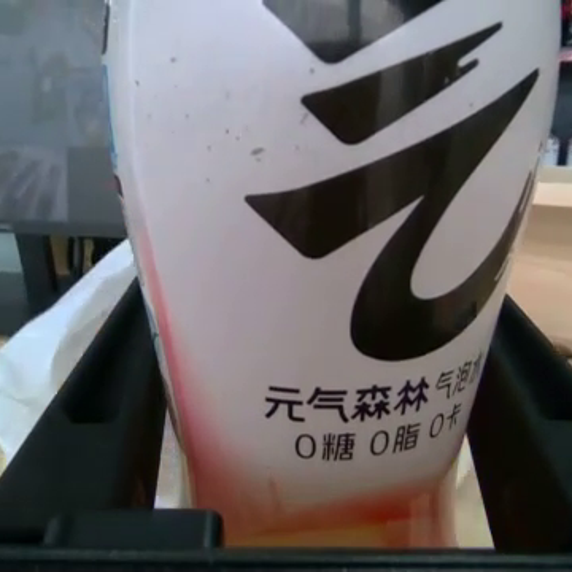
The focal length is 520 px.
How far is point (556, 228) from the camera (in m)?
0.526
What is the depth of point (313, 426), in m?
0.079
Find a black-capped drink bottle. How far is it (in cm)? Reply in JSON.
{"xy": [328, 159], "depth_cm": 6.2}
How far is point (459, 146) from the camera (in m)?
0.065
